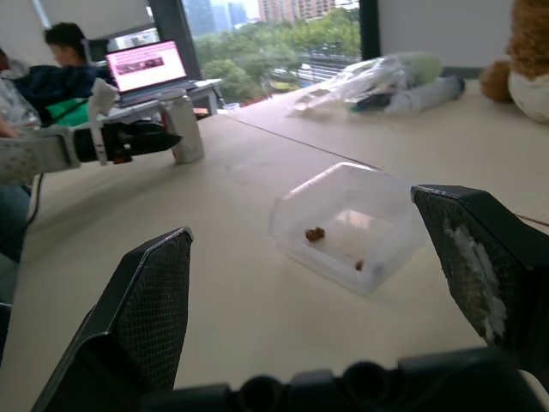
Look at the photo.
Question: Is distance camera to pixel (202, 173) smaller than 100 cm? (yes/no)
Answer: yes

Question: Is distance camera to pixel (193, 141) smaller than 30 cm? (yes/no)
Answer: no

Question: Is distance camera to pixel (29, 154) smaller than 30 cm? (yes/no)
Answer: no

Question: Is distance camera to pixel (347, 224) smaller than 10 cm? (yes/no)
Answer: no

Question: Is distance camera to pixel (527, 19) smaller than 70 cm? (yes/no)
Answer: yes

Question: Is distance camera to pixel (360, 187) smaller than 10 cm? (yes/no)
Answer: no

